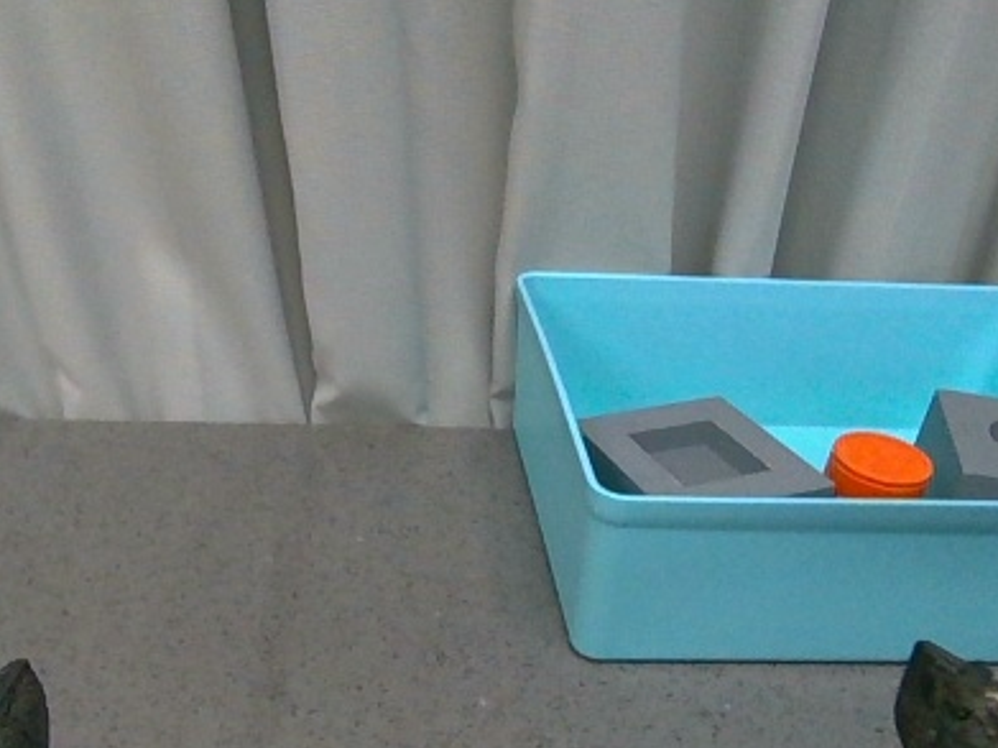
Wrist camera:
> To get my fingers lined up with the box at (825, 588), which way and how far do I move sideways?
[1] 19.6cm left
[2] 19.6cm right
[2] 19.6cm right
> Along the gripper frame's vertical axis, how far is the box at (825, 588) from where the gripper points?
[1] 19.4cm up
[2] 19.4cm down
[2] 19.4cm down
